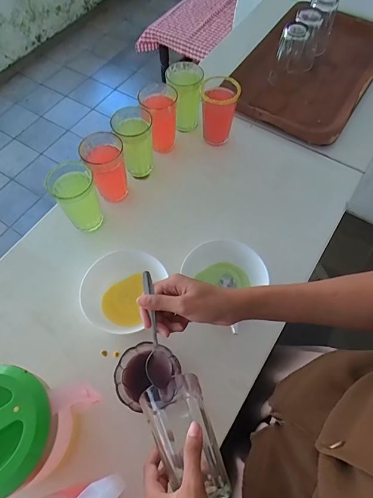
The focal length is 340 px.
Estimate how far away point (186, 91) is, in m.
0.727
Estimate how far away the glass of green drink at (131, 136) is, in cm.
69.5
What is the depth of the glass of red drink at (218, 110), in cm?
73.5
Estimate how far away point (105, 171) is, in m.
0.618
